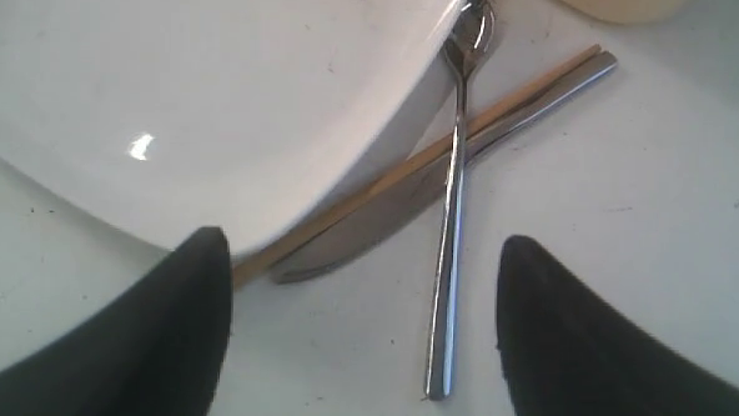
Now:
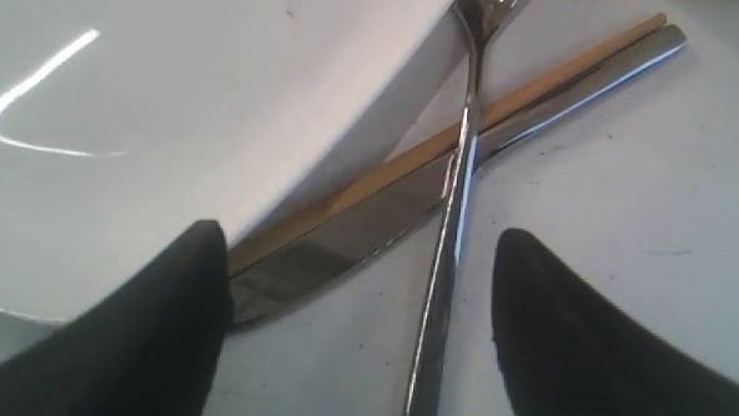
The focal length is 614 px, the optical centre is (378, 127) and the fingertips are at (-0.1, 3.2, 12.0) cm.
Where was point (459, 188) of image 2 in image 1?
[456, 176]
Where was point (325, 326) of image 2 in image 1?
[372, 270]
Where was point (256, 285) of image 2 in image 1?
[324, 245]
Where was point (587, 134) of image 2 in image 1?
[548, 133]
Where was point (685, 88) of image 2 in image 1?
[620, 94]
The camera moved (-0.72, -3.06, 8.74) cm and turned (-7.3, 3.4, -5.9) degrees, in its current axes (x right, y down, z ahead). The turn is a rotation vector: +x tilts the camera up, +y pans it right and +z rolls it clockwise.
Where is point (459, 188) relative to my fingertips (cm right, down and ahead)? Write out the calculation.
Match in image 1: (456, 176)
Lens distortion: small
Corrected for the turn = (456, 176) rotated by (7.3, -3.4, 5.9) degrees = (418, 104)
Parallax in y = 104 - 188 = -84 px
Pixels from centre = 104 - 127 = -23 px
Depth = (focal length * move down - pixels from centre * move ahead) / parallax = (614 * (-3.06) - (-23) * 8.74) / (-84) = (-1878.84 - (-201.02)) / (-84) = -1677.82 / (-84) = 20.0 cm
Right of the camera = (x - centre x) * depth / focal length = (459 - 378) * 20.0 / 614 = 2.6 cm
Down from the camera = (y - centre y) * depth / focal length = (188 - 127) * 20.0 / 614 = 2.0 cm
Offset = (right, down, depth) - fingertips = (2.6, 2.0, 20.0) - (-0.1, 3.2, 12.0) = (2.7, -1.2, 8.0) cm
Between the fingers? no
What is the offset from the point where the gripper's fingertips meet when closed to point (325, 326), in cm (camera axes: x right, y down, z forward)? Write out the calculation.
Match in image 1: (372, 270)
Lens distortion: small
Corrected for the turn = (372, 270) rotated by (7.3, -3.4, 5.9) degrees = (326, 187)
Parallax in y = 187 - 326 = -139 px
Pixels from centre = 187 - 127 = 60 px
Depth = (focal length * move down - pixels from centre * move ahead) / parallax = (614 * (-3.06) - 60 * 8.74) / (-139) = (-1878.84 - 524.4) / (-139) = -2403.24 / (-139) = 17.3 cm
Right of the camera = (x - centre x) * depth / focal length = (325 - 378) * 17.3 / 614 = -1.5 cm
Down from the camera = (y - centre y) * depth / focal length = (326 - 127) * 17.3 / 614 = 5.6 cm
Offset = (right, down, depth) - fingertips = (-1.5, 5.6, 17.3) - (-0.1, 3.2, 12.0) = (-1.4, 2.4, 5.3) cm
Between the fingers? no
